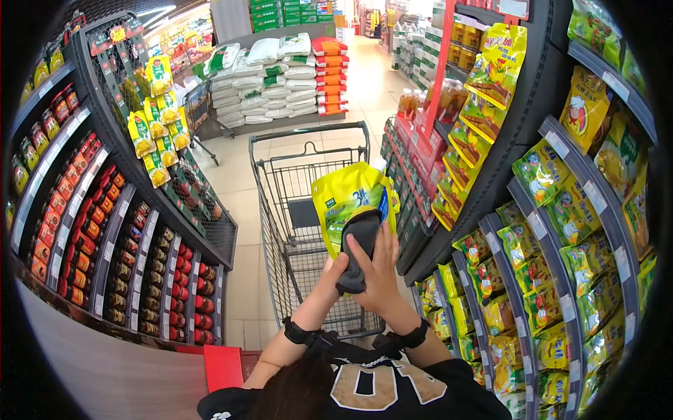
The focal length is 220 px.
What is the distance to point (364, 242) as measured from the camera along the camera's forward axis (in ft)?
0.974

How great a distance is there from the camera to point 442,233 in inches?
33.09

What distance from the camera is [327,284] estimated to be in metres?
0.295

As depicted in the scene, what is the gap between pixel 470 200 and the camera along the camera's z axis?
2.026 ft

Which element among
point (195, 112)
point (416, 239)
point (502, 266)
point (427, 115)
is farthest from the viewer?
point (195, 112)

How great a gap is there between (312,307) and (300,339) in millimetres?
82

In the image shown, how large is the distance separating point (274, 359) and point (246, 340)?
1169mm

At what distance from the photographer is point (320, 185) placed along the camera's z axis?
11.16 inches

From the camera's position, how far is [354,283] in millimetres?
278

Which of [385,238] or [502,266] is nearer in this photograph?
[385,238]

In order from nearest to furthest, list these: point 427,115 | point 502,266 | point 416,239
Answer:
point 502,266 → point 427,115 → point 416,239

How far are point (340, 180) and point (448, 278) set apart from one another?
95.6cm

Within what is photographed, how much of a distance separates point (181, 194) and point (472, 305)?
1520mm

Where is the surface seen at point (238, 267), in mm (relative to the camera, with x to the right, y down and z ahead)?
(-744, 539, 1486)

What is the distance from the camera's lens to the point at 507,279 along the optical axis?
1.609ft

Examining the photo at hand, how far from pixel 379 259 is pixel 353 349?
49.6cm

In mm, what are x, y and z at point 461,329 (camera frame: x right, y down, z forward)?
(617, 644, 764)

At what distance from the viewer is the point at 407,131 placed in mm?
1151

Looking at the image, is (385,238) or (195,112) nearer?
(385,238)

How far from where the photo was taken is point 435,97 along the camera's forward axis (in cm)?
74.9

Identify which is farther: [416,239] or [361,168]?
[416,239]

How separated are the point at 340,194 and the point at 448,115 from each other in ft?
2.418

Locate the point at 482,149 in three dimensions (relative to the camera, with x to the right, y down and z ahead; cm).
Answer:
(41.6, -13.4, 49.4)
